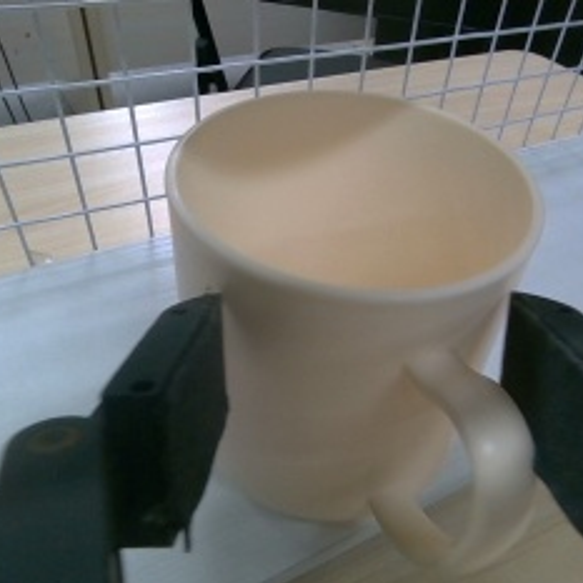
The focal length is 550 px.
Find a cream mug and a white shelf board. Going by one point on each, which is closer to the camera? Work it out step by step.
Cream mug: pixel (374, 334), depth ≈ 8.7 cm
White shelf board: pixel (8, 346), depth ≈ 19.1 cm
Comparison: 8.7 < 19.1
Answer: cream mug
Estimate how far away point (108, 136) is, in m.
0.32
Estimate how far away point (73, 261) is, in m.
0.23
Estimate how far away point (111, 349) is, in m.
0.19
